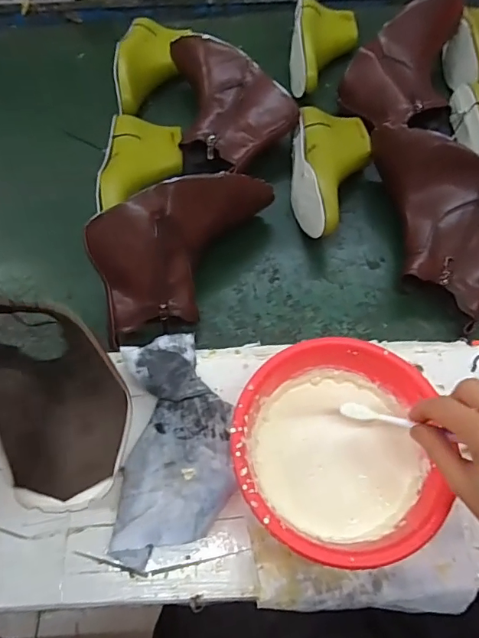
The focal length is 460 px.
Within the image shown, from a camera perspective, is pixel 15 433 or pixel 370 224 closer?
pixel 15 433

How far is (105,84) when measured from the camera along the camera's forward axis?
761 mm

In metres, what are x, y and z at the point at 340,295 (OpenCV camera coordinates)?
(0.130, -0.030, 0.588)

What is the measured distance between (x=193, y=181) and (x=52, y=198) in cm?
25.8

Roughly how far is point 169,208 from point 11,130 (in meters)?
0.406

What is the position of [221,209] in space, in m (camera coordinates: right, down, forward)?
(-0.022, -0.134, 0.562)

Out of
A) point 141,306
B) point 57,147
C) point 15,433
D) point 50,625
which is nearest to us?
point 15,433

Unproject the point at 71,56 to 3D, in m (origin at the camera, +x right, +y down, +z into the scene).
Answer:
(-0.303, -0.474, 0.826)

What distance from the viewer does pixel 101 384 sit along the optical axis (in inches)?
14.73

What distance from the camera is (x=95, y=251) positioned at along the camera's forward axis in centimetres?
51.6

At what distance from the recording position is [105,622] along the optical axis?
1.055 m

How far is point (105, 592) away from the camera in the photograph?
0.416 m

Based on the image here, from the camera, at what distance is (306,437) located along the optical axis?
45.5cm

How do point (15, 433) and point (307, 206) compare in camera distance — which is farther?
point (307, 206)

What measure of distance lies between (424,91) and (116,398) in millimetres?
628

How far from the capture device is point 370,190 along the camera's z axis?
0.672 metres

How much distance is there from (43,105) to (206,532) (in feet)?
2.332

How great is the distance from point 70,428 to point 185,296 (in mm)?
229

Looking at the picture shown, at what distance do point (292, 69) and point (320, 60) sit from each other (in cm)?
4.7

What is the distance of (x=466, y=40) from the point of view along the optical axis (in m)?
0.733

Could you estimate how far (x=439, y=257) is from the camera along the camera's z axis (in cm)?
56.0

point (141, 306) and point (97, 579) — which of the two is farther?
point (141, 306)

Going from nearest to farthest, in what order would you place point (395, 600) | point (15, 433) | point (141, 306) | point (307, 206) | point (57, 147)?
point (15, 433), point (395, 600), point (141, 306), point (307, 206), point (57, 147)
